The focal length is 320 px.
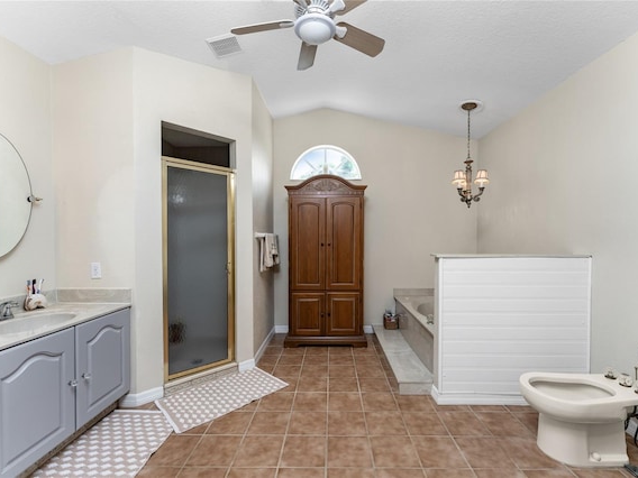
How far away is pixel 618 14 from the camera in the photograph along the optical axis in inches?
73.4

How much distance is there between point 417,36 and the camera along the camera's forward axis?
2362 millimetres

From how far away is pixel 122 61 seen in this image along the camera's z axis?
2.54 m

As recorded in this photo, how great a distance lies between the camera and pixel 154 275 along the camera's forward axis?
2.62 metres

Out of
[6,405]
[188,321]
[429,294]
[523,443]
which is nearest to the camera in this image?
[6,405]

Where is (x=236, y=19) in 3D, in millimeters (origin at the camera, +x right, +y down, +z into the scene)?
(-584, -1565, 2279)

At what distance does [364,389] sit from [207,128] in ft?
8.97

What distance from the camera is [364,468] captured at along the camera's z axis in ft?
5.92

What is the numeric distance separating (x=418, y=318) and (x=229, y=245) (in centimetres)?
206

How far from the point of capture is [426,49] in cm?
251

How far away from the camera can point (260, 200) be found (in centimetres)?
361

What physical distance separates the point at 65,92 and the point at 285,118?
97.4 inches

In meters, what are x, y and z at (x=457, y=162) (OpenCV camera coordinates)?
(1.97, -1.09, 4.41)

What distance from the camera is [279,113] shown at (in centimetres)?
427

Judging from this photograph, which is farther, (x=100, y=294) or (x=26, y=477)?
(x=100, y=294)

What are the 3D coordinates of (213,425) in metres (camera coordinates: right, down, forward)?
(-0.74, 1.32, 2.27)

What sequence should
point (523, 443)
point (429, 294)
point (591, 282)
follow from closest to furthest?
point (523, 443), point (591, 282), point (429, 294)

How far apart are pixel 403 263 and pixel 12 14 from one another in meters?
4.31

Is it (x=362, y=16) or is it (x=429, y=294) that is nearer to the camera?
(x=362, y=16)

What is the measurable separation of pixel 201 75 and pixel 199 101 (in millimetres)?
238

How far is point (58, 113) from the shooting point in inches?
103

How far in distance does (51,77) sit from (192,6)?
4.62 feet

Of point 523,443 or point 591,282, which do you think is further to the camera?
point 591,282
